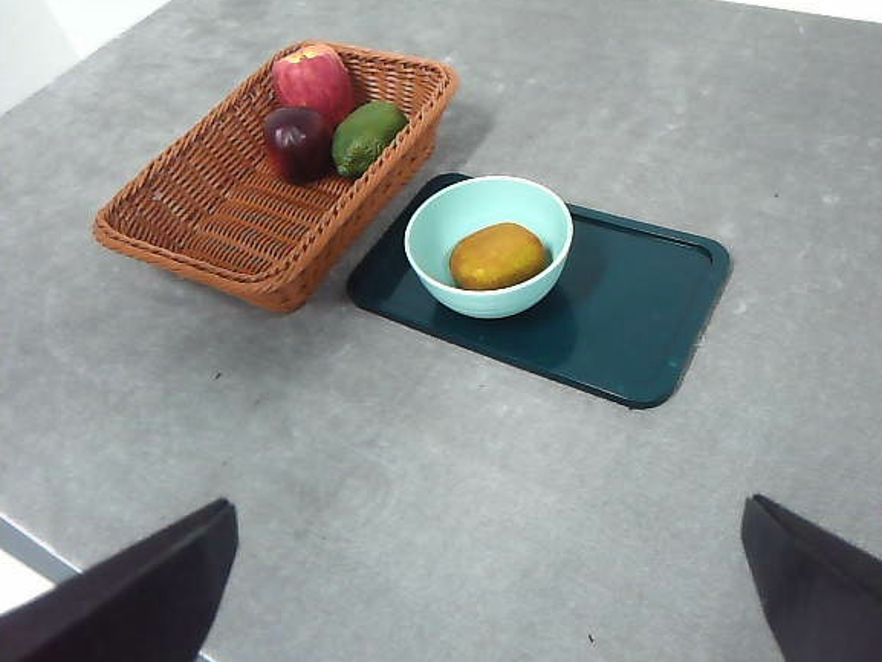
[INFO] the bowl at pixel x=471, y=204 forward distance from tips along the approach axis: 429 millimeters
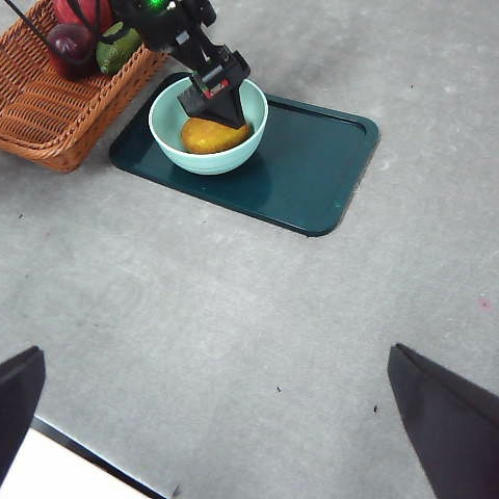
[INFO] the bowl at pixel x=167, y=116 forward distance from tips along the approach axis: 403 millimeters
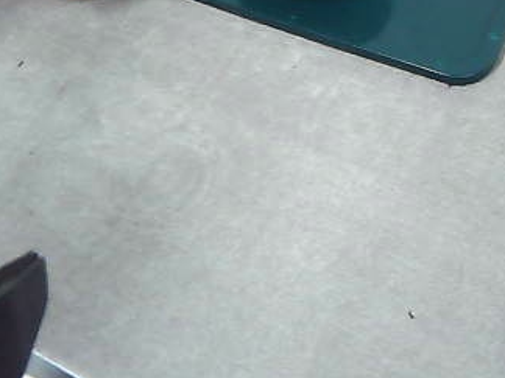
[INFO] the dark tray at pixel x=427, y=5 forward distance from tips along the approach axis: 367 millimeters
